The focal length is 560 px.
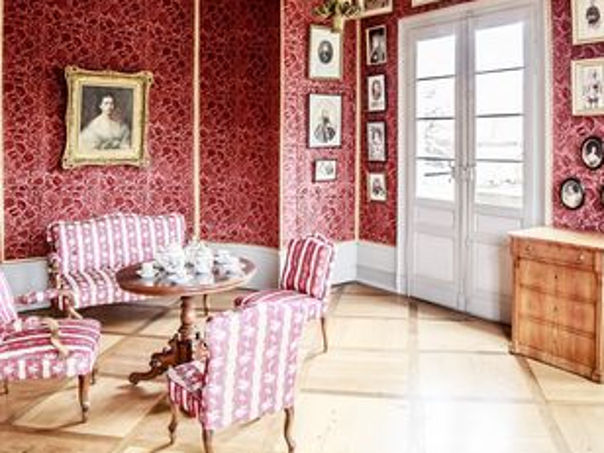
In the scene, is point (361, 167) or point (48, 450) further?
point (361, 167)

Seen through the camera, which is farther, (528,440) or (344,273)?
(344,273)

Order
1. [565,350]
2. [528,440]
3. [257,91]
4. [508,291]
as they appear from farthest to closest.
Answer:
[257,91]
[508,291]
[565,350]
[528,440]

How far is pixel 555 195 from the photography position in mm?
4756

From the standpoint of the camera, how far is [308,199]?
253 inches

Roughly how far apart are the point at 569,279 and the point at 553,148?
1.21m

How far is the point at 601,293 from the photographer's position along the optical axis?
3.95m

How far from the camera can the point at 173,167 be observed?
6603mm

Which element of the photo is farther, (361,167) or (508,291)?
(361,167)

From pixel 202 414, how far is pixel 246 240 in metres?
3.76

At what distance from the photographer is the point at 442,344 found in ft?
16.2

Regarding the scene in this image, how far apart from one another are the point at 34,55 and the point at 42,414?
357 centimetres

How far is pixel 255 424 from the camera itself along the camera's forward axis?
371 centimetres

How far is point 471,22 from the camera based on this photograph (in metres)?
5.21

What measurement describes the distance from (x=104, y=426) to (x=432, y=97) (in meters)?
4.16

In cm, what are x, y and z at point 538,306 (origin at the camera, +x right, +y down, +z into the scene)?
(187, 60, 442)

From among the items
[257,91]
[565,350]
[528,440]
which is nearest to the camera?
[528,440]

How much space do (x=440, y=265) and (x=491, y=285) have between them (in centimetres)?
62

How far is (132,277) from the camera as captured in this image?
423 cm

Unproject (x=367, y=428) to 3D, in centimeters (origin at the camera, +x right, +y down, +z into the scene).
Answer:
(42, 119, 361)

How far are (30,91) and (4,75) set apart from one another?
0.27m

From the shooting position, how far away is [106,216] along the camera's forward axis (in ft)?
19.4

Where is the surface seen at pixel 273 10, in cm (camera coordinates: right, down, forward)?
(-30, -243, 600)
